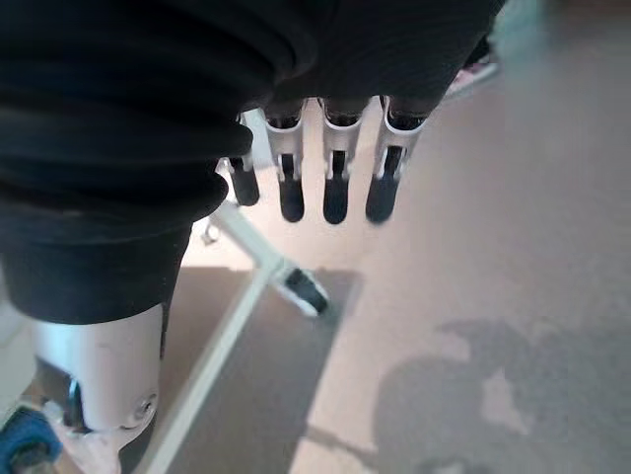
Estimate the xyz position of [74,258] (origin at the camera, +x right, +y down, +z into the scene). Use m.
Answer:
(-0.058, 0.002, 0.080)

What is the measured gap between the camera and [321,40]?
0.211 ft

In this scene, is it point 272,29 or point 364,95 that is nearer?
point 272,29

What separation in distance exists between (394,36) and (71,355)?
7.57 inches

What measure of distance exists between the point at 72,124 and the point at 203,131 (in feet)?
0.07

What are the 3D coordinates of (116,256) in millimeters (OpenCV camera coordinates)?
(-50, 1, 84)

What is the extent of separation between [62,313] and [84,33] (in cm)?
7.7

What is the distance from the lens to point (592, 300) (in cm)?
39.7

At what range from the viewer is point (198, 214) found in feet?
0.25

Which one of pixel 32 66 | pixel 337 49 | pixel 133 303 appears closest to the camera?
pixel 32 66

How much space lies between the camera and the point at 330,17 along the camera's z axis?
0.198ft

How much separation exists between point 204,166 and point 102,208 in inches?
0.93

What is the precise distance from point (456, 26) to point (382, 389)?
0.48 m

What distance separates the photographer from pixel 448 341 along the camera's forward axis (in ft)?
1.49

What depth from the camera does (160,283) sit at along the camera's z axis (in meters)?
0.10

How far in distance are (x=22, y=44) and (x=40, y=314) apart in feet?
0.25

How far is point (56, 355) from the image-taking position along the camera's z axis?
157 mm

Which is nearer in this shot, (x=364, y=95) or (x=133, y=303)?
(x=364, y=95)

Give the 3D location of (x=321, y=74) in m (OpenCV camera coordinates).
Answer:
(0.005, -0.042, 0.075)

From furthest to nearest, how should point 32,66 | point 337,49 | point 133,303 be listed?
point 133,303, point 337,49, point 32,66

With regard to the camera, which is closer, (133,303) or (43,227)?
(43,227)

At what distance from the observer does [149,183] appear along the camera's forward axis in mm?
67

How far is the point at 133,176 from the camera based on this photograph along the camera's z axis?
2.52 inches
